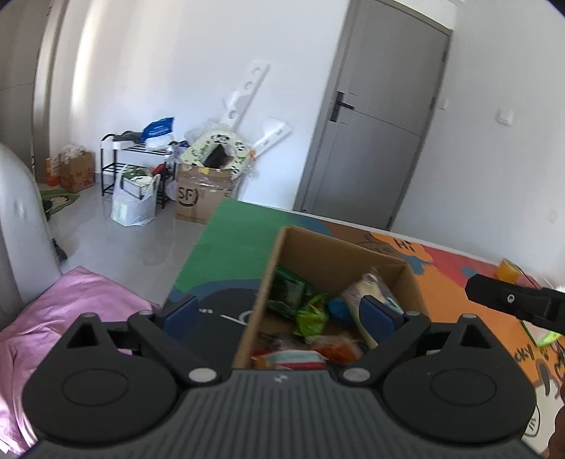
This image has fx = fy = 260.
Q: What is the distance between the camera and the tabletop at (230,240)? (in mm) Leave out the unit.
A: 421
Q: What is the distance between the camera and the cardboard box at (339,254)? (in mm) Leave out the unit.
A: 285
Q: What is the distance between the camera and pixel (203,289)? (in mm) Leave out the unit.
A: 314
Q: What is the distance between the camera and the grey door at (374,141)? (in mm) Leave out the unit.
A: 1779
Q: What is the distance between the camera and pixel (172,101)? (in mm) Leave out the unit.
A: 1635
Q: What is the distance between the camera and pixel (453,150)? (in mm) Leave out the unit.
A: 1365
